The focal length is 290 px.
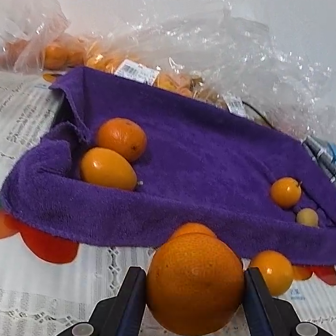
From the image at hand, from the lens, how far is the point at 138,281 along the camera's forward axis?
105 mm

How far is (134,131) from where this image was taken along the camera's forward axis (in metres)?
0.238

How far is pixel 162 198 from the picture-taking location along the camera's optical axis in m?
0.175

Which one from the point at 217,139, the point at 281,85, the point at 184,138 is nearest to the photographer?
the point at 184,138

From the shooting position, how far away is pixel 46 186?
14.9cm

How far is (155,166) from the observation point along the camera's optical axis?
0.263 m

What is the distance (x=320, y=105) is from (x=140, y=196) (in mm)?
521

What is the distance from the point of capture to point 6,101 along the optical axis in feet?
0.868

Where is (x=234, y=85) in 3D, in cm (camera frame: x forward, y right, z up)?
(45.4, 10.6, 13.7)

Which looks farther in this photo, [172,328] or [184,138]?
[184,138]

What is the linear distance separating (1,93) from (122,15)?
0.842 feet

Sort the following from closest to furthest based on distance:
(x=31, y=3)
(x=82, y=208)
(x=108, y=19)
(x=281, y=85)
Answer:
(x=82, y=208) < (x=31, y=3) < (x=108, y=19) < (x=281, y=85)

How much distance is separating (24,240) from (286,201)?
24.4 centimetres

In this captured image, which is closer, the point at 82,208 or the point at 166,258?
the point at 166,258

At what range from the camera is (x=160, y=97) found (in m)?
0.347

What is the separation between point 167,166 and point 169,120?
0.100 meters

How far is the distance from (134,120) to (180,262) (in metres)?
0.241

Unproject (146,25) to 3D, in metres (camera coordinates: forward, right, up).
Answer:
(0.442, -0.039, 0.237)

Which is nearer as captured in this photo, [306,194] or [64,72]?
[306,194]

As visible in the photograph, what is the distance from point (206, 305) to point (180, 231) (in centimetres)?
6.7

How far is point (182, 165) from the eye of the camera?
0.930ft

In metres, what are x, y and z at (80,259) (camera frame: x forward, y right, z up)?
(0.162, -0.053, -0.053)

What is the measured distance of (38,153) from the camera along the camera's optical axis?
157 millimetres
